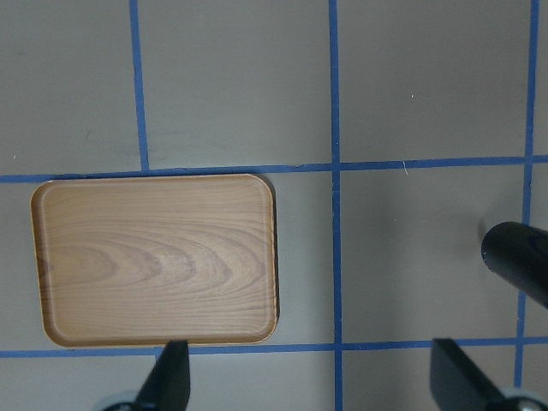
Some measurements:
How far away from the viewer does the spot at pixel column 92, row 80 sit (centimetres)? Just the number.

49.3

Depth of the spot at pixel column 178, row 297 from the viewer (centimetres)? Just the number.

52.4

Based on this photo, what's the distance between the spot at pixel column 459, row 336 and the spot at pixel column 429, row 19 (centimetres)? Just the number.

40.6

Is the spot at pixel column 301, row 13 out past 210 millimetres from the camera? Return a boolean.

True

